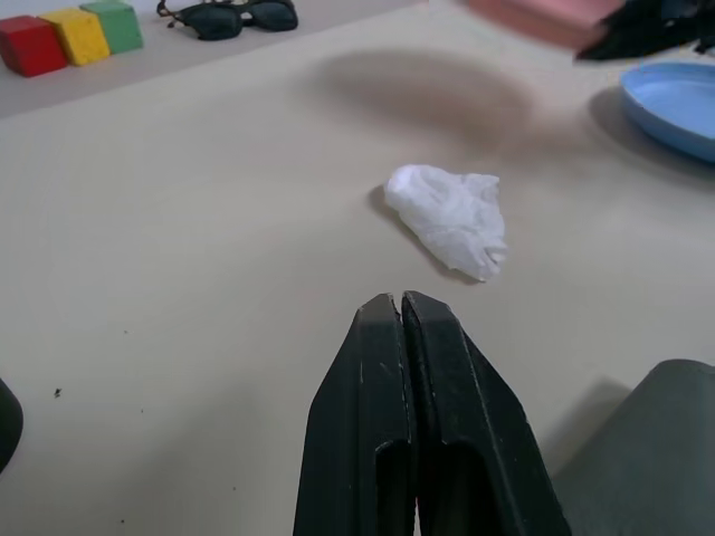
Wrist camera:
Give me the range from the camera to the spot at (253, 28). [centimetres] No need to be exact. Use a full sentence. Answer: Relative to the camera, the spot at (253, 28) sits at a depth of 54 centimeters.
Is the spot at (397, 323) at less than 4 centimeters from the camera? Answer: No
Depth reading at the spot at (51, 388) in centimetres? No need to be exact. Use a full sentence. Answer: The camera's distance to the spot at (51, 388) comes out to 18 centimeters.
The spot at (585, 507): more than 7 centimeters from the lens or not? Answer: Yes
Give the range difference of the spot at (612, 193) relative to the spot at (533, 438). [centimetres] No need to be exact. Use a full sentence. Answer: The additional distance from the camera to the spot at (612, 193), beyond the spot at (533, 438), is 24 centimeters.
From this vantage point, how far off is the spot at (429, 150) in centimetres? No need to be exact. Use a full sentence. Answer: Measured from the camera, the spot at (429, 150) is 33 centimeters away.
